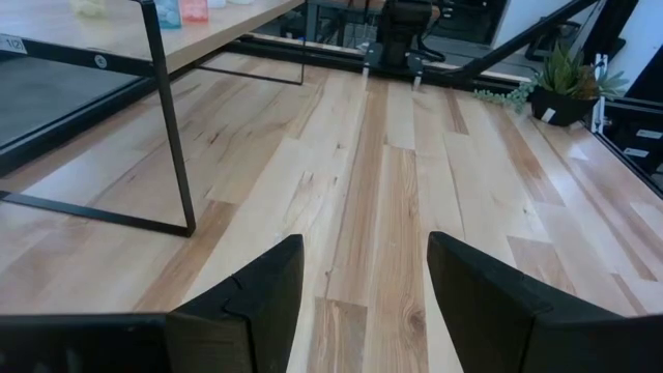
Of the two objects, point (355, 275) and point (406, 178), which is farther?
point (406, 178)

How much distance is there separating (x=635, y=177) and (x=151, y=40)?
0.606m

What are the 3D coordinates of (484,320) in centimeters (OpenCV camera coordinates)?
(3.3, 2.8, 7.3)

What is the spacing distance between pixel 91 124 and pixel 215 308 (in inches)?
18.47

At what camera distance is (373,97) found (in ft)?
1.965

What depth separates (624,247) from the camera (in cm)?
34.4

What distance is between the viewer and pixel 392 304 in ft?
0.846

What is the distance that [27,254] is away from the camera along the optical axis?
10.03 inches

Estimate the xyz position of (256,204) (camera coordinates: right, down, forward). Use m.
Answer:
(-0.077, 0.014, 0.332)

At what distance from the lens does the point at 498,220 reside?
35.6cm

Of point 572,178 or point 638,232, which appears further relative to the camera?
point 572,178

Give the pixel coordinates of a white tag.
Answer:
(12, 44)

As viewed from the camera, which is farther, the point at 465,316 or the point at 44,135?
the point at 44,135

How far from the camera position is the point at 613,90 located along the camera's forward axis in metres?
0.563

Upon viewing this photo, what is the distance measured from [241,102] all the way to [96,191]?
26.0 cm

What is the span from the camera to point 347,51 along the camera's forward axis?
0.762m

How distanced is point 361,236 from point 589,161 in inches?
16.26

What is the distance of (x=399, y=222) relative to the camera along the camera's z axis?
1.100ft
